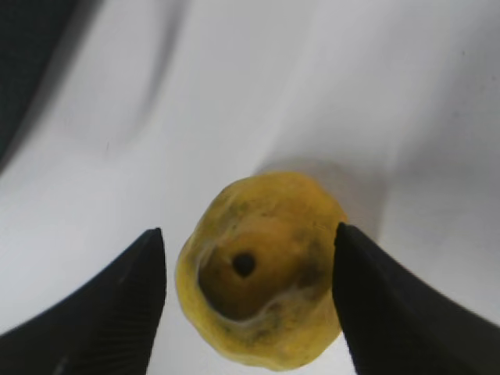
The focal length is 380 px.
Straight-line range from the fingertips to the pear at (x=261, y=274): 0.023 m.
